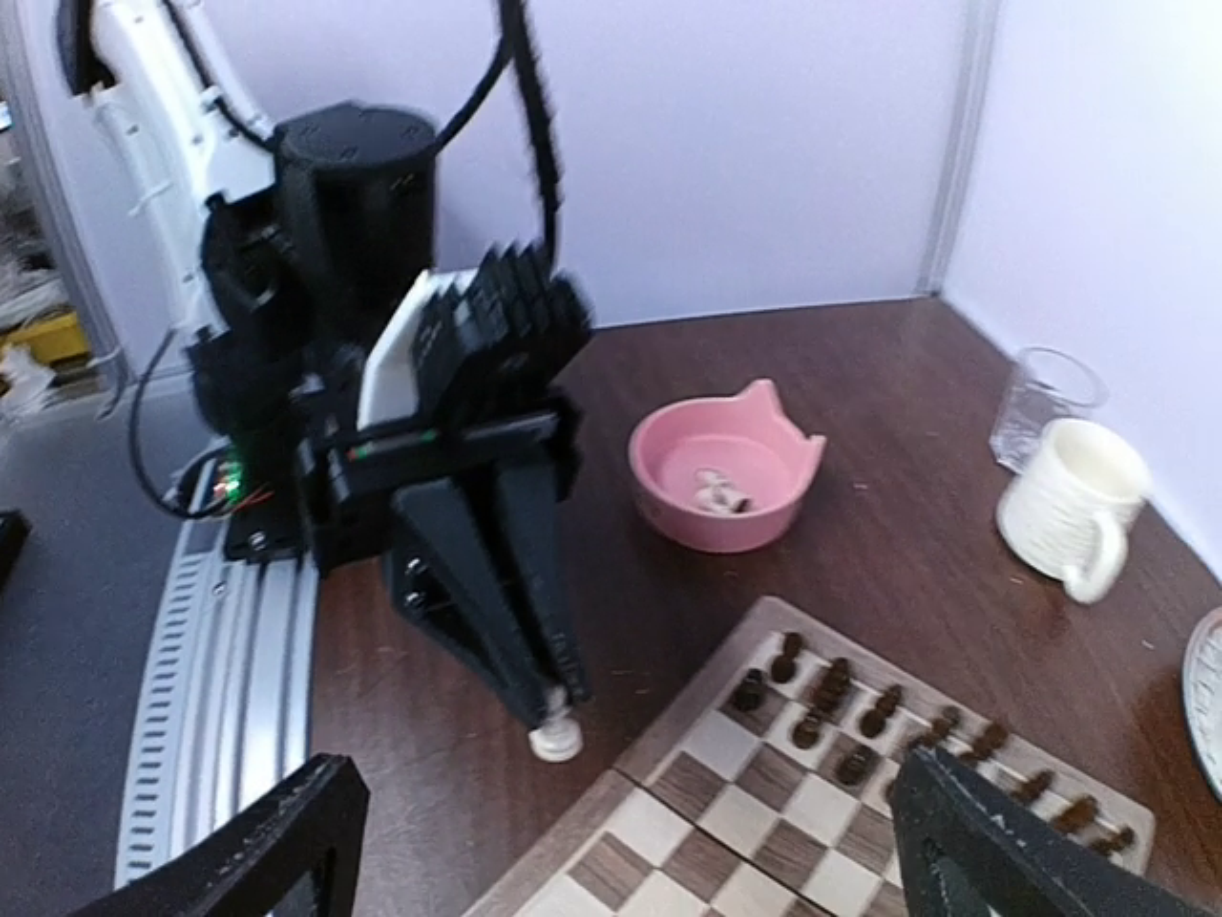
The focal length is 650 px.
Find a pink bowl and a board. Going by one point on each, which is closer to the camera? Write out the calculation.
Pink bowl: pixel (739, 438), depth ≈ 50.9 cm
Board: pixel (715, 820), depth ≈ 27.6 cm
Comparison: 27.6 < 50.9
Closer to the camera: board
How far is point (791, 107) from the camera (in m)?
0.611
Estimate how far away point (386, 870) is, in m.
0.271
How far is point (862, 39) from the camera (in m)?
0.567
